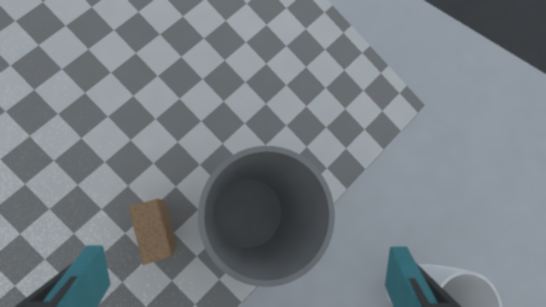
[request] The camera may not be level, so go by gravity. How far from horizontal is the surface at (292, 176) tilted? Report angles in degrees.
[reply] 84
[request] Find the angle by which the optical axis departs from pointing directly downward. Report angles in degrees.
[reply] 14
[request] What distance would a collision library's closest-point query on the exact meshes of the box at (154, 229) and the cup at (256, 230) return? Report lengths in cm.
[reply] 2
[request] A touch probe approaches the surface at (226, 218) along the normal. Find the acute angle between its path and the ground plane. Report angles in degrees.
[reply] 90
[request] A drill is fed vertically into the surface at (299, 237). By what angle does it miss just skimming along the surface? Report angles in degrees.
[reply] 6
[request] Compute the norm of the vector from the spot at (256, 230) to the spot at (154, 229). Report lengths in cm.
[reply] 9
